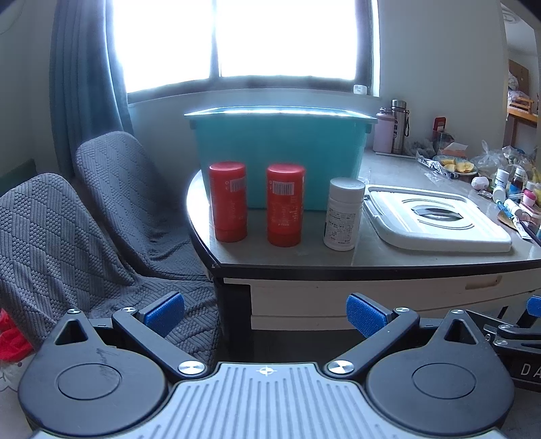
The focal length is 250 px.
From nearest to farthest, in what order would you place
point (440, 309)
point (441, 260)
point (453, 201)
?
point (441, 260) < point (440, 309) < point (453, 201)

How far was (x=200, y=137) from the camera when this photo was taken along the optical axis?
0.379 m

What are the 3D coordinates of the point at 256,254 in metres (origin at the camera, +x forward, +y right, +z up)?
(0.340, -0.013, -0.028)

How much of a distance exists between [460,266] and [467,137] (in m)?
1.072

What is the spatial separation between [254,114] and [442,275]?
1.216 ft

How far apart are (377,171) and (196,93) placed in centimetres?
79.4

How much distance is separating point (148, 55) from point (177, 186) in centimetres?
72.6

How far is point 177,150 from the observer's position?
1.069 meters

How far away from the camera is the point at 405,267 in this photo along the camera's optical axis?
31.1 cm

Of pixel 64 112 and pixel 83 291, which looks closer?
pixel 83 291

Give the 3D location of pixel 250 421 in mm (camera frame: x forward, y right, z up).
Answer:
(43, -3, -40)

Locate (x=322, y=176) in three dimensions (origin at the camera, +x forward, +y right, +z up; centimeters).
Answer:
(39.8, 9.0, 9.2)

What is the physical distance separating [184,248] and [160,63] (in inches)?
36.55

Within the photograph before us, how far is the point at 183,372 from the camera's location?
59mm

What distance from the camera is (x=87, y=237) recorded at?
0.579 metres

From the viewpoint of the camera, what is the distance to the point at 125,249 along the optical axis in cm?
70.7

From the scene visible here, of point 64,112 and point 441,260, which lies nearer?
point 441,260

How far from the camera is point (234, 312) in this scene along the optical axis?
0.374 meters

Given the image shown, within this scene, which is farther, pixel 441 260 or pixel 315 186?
pixel 315 186

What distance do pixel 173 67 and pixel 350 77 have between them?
2.807 ft

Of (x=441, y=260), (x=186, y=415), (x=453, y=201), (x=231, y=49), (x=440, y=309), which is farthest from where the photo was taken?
(x=231, y=49)

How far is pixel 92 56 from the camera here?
26.45 inches

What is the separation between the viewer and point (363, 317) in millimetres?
113
